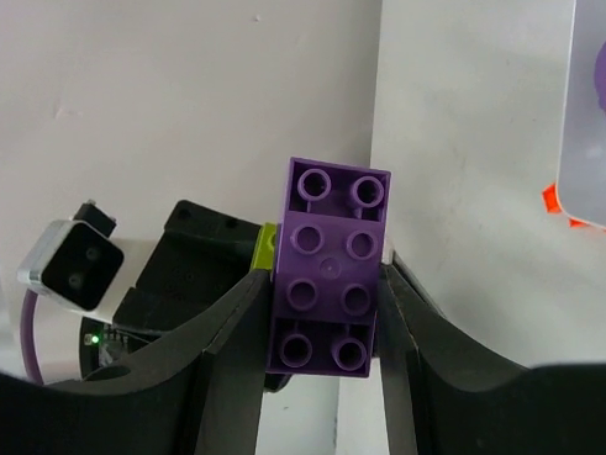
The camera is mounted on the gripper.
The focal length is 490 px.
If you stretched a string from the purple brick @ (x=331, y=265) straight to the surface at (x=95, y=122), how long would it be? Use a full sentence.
The purple brick @ (x=331, y=265) and the surface at (x=95, y=122) are 64.8 centimetres apart.
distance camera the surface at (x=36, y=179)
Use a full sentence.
The range from the camera to the surface at (x=36, y=179) is 70.4 centimetres.
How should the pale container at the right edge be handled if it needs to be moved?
Keep it level while moving it so that whatever is inside doesn't fall out.
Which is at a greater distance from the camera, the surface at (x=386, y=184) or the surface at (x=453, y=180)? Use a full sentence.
Looking at the surface at (x=386, y=184) and the surface at (x=453, y=180), the one further back is the surface at (x=453, y=180).
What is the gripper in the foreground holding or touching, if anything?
a purple toy brick
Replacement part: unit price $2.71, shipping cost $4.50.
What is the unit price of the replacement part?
The unit price of the replacement part is $2.71.
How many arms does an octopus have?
An octopus has eight arms.
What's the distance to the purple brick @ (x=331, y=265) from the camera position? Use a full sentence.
The purple brick @ (x=331, y=265) appears at a camera distance of 14.1 centimetres.
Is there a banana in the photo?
No, there is no banana in view.
